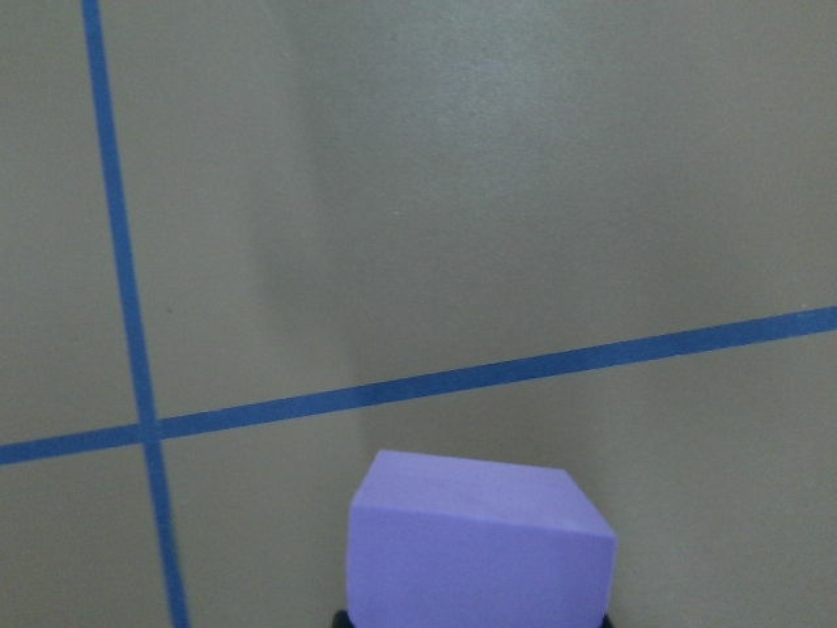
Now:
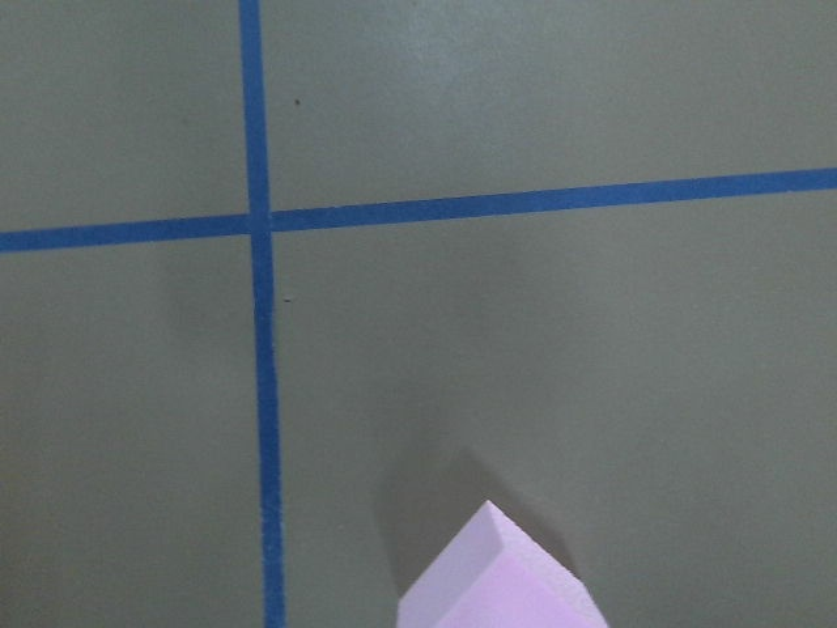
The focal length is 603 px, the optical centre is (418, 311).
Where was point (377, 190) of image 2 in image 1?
[252, 390]
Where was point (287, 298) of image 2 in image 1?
[177, 503]
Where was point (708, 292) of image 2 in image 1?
[597, 471]
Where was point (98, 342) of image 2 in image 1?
[20, 553]
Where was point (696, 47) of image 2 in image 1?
[558, 210]
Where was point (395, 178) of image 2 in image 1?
[268, 377]
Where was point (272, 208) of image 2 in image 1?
[159, 416]
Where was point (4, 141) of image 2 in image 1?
out of view
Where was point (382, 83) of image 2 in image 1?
[248, 284]
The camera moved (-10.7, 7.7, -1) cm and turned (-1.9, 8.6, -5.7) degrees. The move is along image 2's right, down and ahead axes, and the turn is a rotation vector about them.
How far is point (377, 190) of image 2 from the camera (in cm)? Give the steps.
Same point in image 1: (252, 390)
Lens distortion: small
With the camera's turn undone = (252, 390) rotated by (1.9, -8.6, 5.7) degrees = (144, 351)
Shift in x = 144 - 377 = -233 px
Pixels from centre = 144 - 418 = -274 px
Depth = (focal length * move right - pixels from centre * move ahead) / shift = (603 * (-10.7) - (-274) * (-1)) / (-233) = (-6452.1 - 274) / (-233) = -6726.1 / (-233) = 28.9 cm
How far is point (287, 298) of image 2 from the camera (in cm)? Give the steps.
Same point in image 1: (177, 503)
Lens distortion: small
With the camera's turn undone = (177, 503) rotated by (1.9, -8.6, 5.7) degrees = (49, 464)
Shift in x = 49 - 287 = -238 px
Pixels from centre = 49 - 418 = -369 px
Depth = (focal length * move right - pixels from centre * move ahead) / shift = (603 * (-10.7) - (-369) * (-1)) / (-238) = (-6452.1 - 369) / (-238) = -6821.1 / (-238) = 28.7 cm
